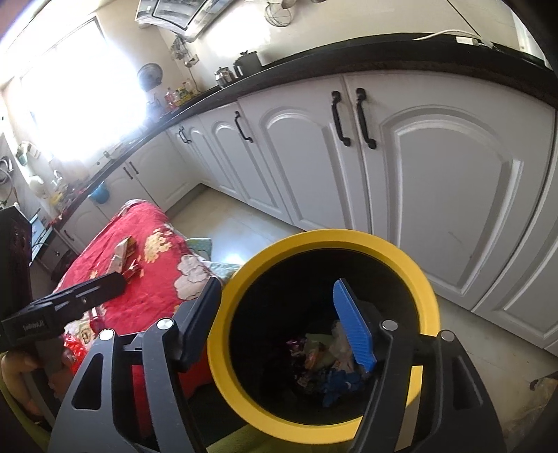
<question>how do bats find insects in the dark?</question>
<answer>Many bats use echolocation, making high-pitched calls and listening for the echoes.</answer>
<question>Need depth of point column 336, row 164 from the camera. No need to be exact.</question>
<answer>50 cm</answer>
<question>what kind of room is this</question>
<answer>It looks like a kitchen with white cabinets and a light tiled floor.</answer>
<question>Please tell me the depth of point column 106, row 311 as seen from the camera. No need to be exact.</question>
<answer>28 cm</answer>
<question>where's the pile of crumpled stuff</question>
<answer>inside the round black container</answer>
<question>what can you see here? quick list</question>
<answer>White cabinets with black handles, a dark countertop, a red patterned cloth, a round yellow and black container, and black gripper fingers.</answer>
